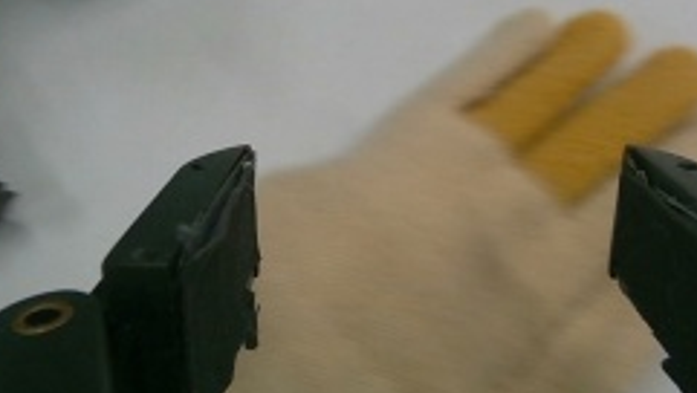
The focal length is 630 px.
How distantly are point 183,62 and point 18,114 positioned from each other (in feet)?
0.175

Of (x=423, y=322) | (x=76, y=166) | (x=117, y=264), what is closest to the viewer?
(x=117, y=264)

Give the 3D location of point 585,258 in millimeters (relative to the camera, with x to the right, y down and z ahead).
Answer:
(57, 15, 148)

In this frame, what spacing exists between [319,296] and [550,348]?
5.4cm

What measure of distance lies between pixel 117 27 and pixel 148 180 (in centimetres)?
6.5

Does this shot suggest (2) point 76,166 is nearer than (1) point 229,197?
No

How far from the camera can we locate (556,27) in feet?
0.611

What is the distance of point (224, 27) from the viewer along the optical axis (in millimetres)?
208

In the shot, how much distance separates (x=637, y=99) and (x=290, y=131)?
0.098m

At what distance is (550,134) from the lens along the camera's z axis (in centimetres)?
16.5

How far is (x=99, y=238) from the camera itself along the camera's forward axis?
0.176 metres

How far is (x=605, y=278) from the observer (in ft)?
0.469

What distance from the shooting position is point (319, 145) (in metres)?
0.181

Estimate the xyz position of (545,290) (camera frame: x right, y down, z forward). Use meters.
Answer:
(0.046, 0.022, 0.147)

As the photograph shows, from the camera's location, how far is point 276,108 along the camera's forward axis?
0.621ft

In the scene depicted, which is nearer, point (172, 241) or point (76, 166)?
point (172, 241)

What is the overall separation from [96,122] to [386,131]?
0.295ft

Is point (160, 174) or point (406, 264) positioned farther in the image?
point (160, 174)

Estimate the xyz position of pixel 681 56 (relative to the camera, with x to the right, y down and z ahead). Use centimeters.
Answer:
(9.4, -4.0, 17.0)

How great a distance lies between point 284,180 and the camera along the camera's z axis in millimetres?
170

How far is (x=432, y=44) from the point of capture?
7.59 inches

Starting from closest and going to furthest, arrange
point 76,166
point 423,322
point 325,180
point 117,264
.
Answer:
point 117,264 < point 423,322 < point 325,180 < point 76,166
